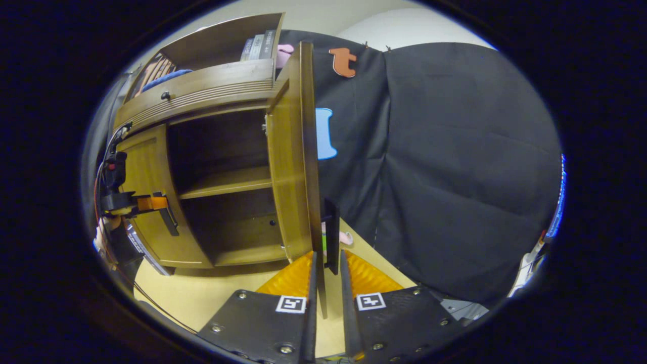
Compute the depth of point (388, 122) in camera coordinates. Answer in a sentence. Looking through the camera, point (388, 122) is about 941 millimetres away.
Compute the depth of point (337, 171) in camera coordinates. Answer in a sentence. Looking through the camera, point (337, 171) is about 926 millimetres away.
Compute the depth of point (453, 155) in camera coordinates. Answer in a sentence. Looking through the camera, point (453, 155) is about 611 millimetres away.
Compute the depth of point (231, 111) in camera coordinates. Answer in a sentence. Looking through the camera, point (231, 111) is about 285 millimetres away.
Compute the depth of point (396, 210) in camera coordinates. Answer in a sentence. Looking through the camera, point (396, 210) is about 1011 millimetres away.
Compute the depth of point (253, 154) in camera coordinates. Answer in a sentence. Looking through the camera, point (253, 154) is about 605 millimetres away.
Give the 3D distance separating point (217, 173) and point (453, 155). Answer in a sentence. distance from point (217, 173) to point (453, 155) is roughly 1075 millimetres
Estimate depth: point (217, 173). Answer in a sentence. Measured from the camera, point (217, 173) is 537 millimetres away.
